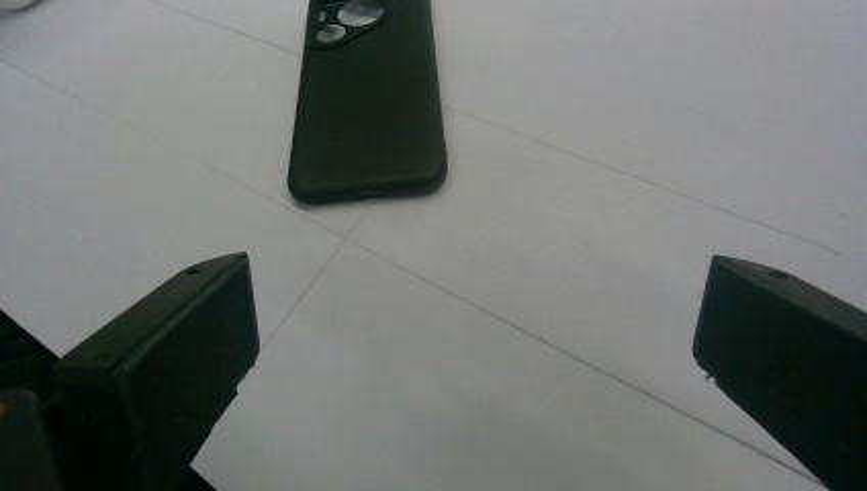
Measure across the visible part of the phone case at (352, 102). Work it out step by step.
True size ≈ 7.6 cm
Edges: (297, 102), (438, 102)
Apparent size = 438 − 297 = 141 px
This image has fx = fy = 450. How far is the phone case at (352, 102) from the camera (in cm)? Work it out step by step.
Depth = focal length × true size ÷ apparent size = 450 × 7.6 ÷ 141 = 24.3 cm
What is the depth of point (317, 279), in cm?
20.0
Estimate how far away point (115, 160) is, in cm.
24.7
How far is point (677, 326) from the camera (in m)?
0.174
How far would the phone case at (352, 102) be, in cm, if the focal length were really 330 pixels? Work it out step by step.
Depth = focal length × true size ÷ apparent size = 330 × 7.6 ÷ 141 = 17.8 cm
